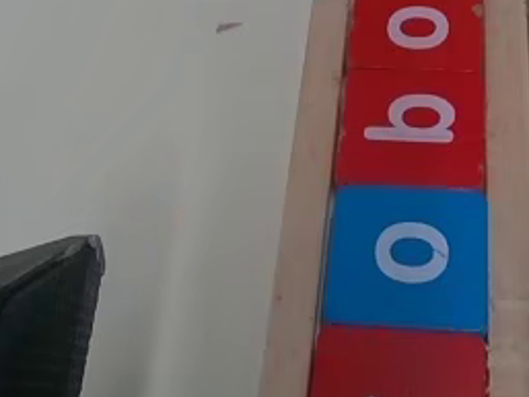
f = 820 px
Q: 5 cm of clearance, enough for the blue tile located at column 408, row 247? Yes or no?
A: yes
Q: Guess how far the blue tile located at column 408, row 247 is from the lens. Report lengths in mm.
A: 159
